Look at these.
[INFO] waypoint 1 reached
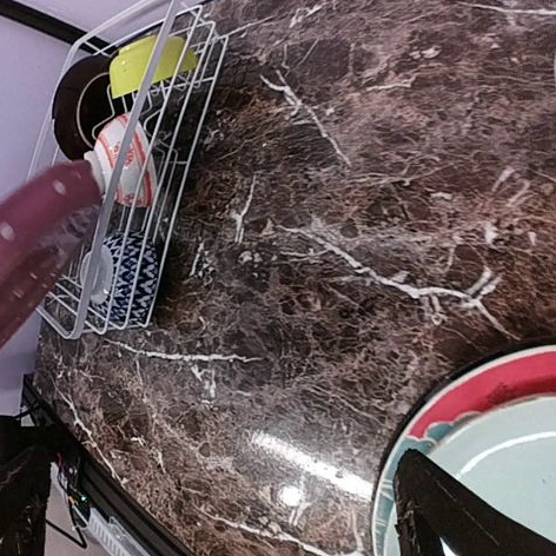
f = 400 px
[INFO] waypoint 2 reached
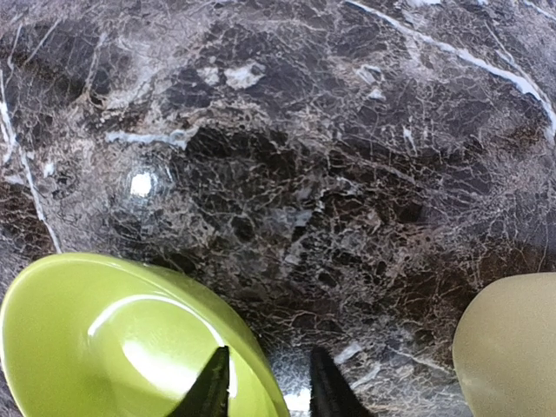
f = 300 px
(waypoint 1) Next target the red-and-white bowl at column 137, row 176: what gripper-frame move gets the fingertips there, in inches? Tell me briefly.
4 inches to the left, 0 inches up and 14 inches forward in the hand's frame.
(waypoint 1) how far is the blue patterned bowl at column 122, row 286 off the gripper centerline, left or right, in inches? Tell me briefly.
Looks like 4 inches to the left.
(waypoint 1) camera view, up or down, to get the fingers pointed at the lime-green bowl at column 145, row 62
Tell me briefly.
Shift up.
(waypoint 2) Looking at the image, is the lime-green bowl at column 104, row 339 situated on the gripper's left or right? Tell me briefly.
That's left.
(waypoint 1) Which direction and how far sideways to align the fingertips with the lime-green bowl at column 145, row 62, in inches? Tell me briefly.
Approximately 3 inches to the left.
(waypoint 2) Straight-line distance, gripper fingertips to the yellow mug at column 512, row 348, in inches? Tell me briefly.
About 3 inches.
